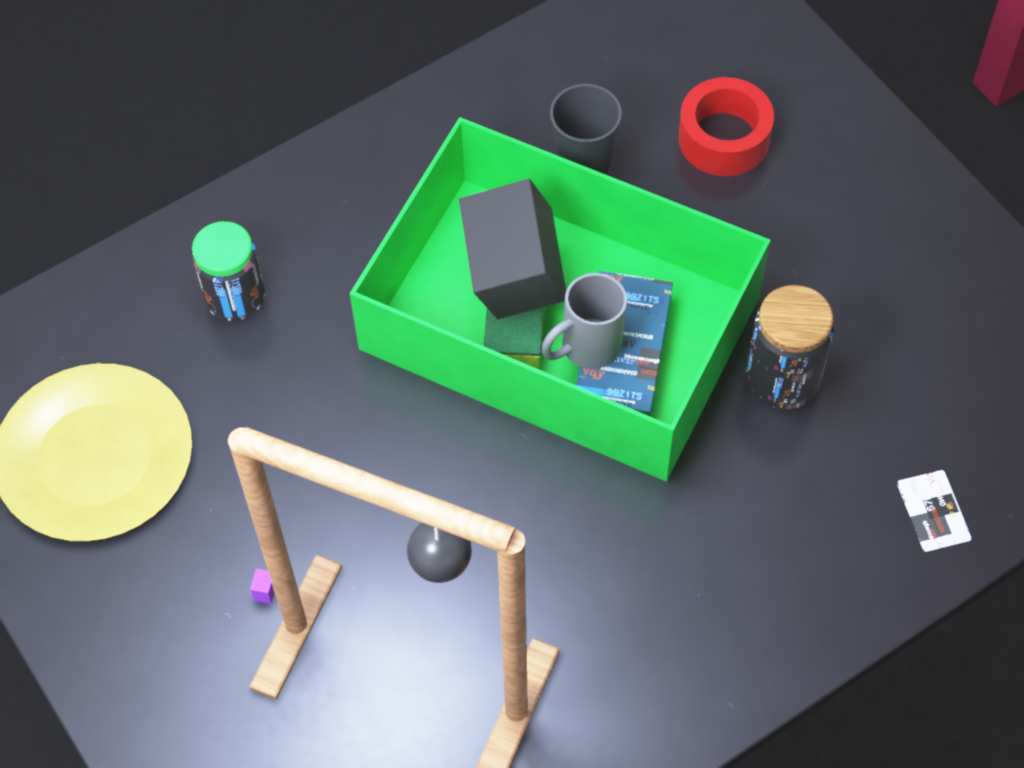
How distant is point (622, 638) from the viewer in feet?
6.66

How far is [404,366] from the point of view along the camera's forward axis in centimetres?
218.5

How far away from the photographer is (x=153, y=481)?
6.940 ft

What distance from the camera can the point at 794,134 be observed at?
233.9 cm

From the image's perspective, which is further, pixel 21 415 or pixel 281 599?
pixel 21 415

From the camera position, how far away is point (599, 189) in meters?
2.19

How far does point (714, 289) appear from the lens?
7.322 feet

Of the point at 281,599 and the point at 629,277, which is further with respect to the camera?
the point at 629,277

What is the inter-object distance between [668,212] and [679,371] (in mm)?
178

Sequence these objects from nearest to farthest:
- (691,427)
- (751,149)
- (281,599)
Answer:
(281,599), (691,427), (751,149)

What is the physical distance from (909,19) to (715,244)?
1321 millimetres

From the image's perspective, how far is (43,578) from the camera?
6.801 feet

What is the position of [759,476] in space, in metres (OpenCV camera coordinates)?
(0.269, 0.101, 2.120)

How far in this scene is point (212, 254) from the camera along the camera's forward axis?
2137 millimetres

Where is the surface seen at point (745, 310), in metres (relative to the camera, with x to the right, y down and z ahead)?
(0.259, -0.082, 2.164)

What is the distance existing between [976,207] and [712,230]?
13.81 inches

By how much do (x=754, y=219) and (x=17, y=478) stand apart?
0.89 m
